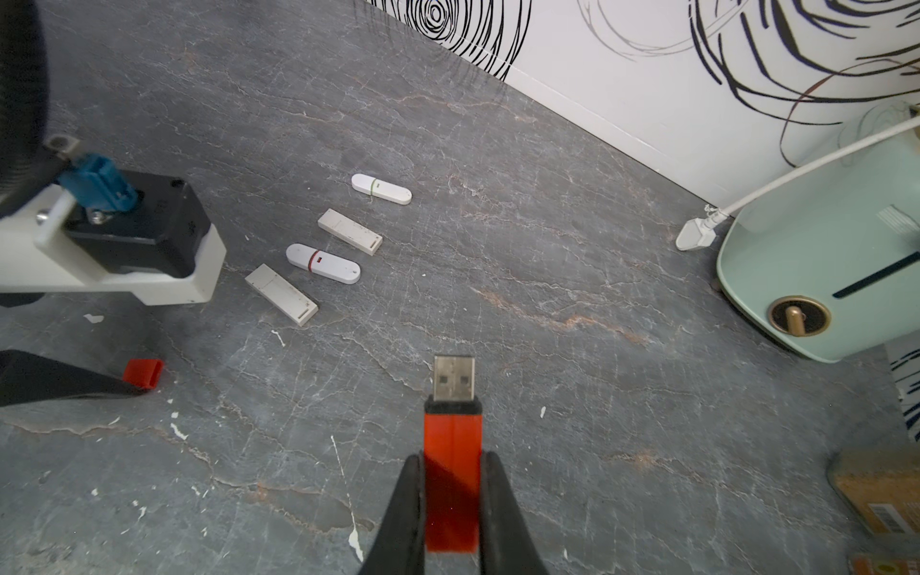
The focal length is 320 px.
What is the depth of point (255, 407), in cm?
21.2
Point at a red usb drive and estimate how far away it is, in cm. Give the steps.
Location: (452, 406)
Opposite edges: (424, 453), (480, 455)
Apparent span = √((480 - 424)² + (455 - 453)²) = 56 px
Real span ≈ 1.6 cm
Depth = focal length × real span / apparent span = 320 × 1.6 / 56 = 9.1 cm
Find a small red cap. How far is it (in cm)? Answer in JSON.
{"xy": [142, 372], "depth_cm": 20.4}
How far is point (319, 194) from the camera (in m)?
0.308
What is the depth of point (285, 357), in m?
0.231
